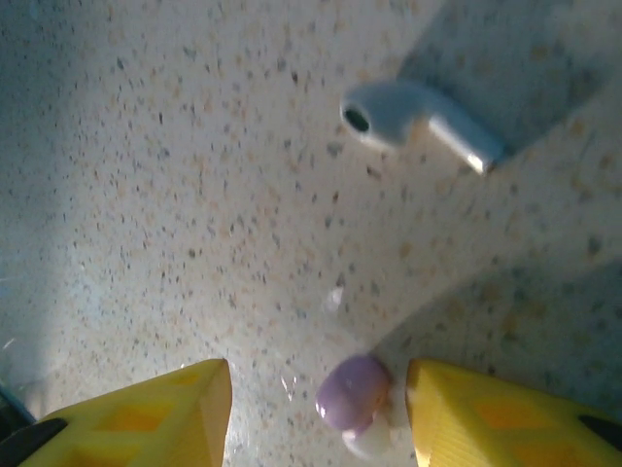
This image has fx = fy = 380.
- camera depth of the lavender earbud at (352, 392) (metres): 0.095
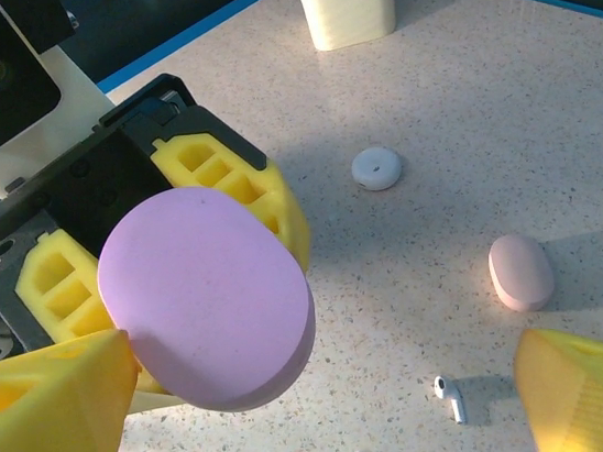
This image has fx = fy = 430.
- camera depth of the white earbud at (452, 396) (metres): 0.295
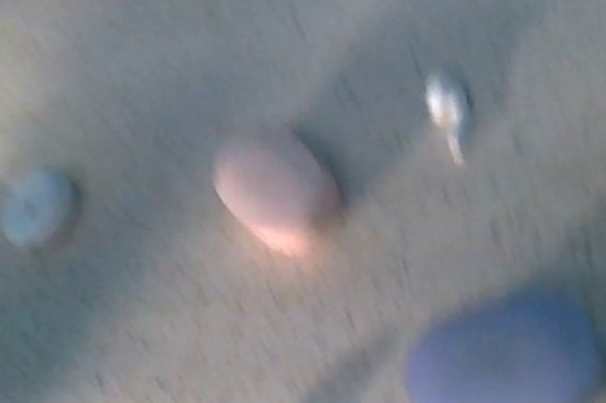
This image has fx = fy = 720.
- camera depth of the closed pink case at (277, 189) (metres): 0.294
